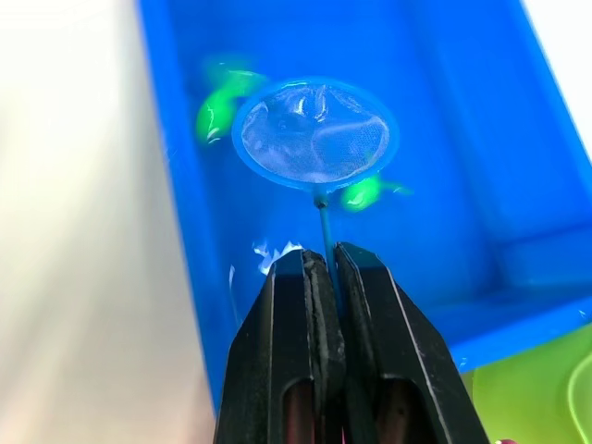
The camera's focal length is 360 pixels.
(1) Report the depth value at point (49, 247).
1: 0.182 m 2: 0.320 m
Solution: 1
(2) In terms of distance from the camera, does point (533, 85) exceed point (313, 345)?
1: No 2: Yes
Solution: 2
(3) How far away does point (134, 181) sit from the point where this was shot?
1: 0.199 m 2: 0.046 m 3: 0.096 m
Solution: 1
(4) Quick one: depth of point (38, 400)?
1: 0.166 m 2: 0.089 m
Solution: 1
